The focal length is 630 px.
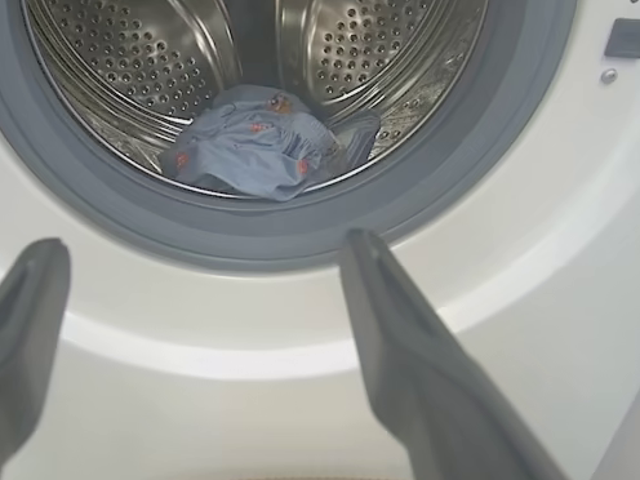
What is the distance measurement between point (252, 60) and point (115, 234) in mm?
358

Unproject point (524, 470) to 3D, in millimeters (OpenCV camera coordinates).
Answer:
(20, 23, 67)

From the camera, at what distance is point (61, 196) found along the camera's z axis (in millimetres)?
367

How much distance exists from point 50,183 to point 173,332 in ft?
0.45

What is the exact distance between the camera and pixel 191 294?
422mm

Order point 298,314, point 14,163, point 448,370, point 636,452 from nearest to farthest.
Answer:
1. point 448,370
2. point 14,163
3. point 298,314
4. point 636,452

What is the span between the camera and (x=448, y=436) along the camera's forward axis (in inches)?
2.87

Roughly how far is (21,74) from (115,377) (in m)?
0.22

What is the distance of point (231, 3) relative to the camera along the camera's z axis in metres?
0.66

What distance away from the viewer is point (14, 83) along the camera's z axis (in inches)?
12.75

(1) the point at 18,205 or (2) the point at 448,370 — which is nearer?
(2) the point at 448,370

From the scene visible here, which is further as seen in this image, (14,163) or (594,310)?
(594,310)

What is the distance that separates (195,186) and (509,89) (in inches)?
8.84

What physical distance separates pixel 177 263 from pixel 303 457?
0.622 feet

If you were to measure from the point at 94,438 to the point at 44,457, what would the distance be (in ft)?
0.15

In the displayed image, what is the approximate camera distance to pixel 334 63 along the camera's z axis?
2.225ft

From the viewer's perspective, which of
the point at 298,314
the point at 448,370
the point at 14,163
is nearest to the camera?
the point at 448,370

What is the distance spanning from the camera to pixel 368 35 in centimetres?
67.0

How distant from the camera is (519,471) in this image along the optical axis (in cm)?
6.7

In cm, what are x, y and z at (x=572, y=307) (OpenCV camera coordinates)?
(16.6, 4.4, 45.0)

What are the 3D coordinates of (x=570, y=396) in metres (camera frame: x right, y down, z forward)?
(0.182, 0.114, 0.501)

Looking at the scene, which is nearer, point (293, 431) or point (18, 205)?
point (18, 205)

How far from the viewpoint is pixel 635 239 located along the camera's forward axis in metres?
0.42
